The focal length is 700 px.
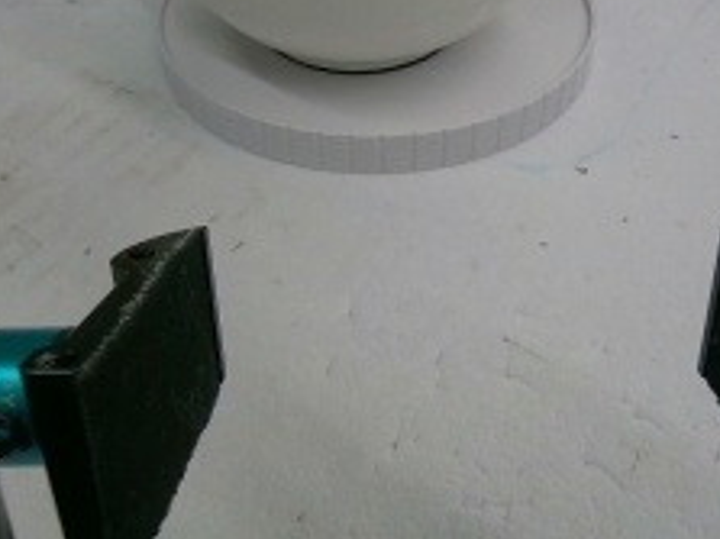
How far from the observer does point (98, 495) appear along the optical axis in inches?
2.95

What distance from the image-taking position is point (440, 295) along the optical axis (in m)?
0.196

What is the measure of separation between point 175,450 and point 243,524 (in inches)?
2.67

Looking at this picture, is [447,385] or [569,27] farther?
[569,27]

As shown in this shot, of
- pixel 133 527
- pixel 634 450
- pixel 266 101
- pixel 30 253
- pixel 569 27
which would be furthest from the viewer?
pixel 569 27

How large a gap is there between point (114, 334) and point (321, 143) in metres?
0.156

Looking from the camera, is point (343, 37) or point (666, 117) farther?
point (666, 117)

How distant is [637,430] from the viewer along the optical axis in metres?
0.165

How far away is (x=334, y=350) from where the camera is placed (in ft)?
0.608

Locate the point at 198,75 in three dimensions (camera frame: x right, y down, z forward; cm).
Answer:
(-5.5, -6.6, 24.9)

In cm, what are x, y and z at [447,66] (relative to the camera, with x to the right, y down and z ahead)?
(3.1, -7.1, 24.9)

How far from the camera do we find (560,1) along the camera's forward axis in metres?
0.277

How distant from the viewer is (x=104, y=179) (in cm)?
23.4

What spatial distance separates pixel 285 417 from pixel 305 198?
0.079 m

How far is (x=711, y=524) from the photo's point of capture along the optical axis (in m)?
0.149

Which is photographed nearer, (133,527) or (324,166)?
(133,527)

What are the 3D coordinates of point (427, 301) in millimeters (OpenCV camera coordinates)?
(19, 9, 195)

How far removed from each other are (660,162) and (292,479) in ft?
0.523

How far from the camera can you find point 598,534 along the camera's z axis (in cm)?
14.9

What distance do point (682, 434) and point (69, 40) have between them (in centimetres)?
26.6

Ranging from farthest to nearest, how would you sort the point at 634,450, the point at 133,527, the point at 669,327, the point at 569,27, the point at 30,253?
the point at 569,27
the point at 30,253
the point at 669,327
the point at 634,450
the point at 133,527

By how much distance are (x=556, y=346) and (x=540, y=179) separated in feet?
0.220

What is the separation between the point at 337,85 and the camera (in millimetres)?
243
